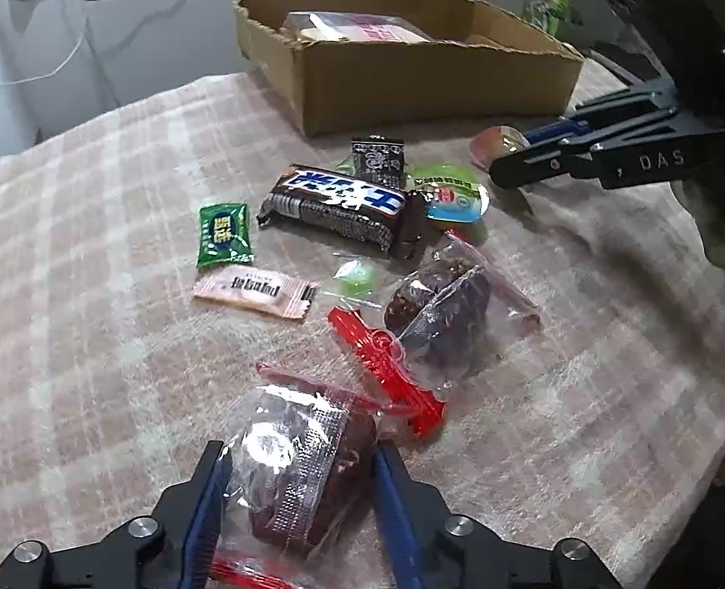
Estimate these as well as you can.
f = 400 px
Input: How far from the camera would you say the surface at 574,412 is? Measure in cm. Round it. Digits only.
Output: 14
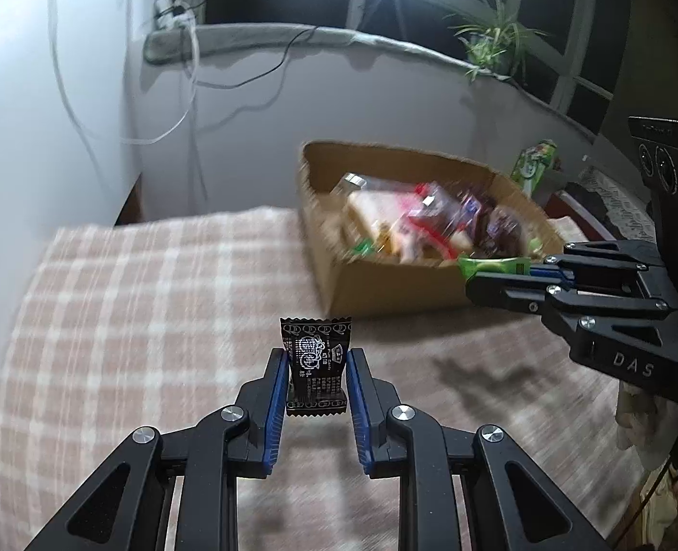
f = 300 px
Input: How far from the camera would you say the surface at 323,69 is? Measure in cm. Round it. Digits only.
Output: 52
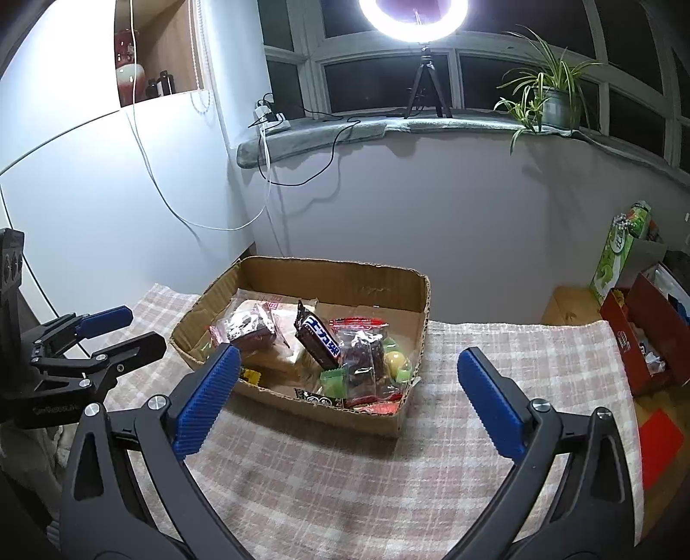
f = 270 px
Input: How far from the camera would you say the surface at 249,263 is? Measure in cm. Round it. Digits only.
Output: 36
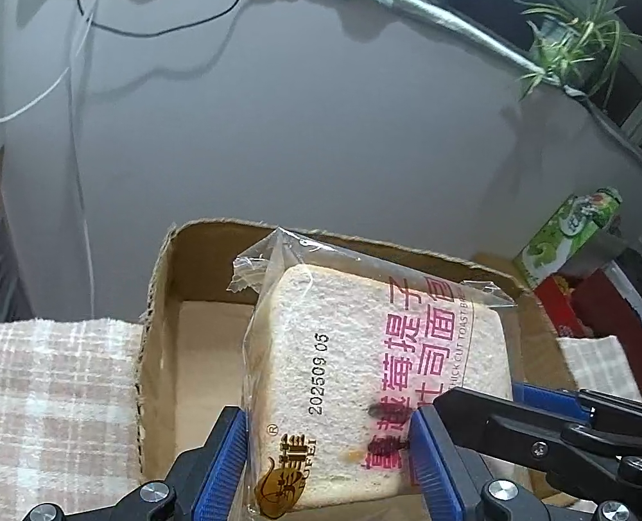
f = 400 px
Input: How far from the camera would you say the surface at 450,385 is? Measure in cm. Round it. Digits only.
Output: 12
